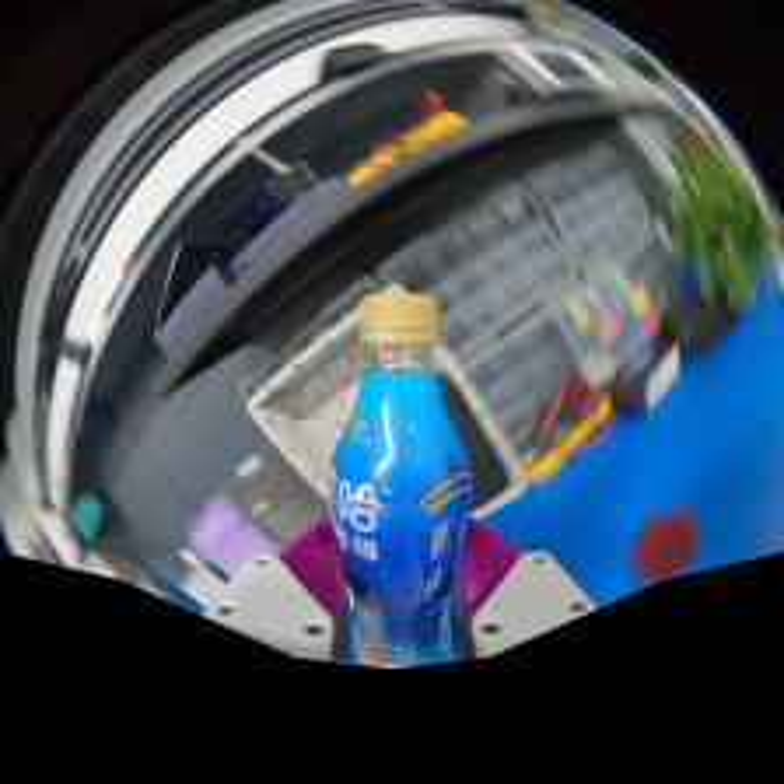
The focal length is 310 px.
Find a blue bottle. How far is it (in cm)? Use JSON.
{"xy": [400, 481], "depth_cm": 8.5}
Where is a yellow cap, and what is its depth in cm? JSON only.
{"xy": [383, 316], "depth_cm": 9.2}
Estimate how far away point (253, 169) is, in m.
0.33
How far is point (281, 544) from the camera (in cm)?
45.6
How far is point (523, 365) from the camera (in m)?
0.46
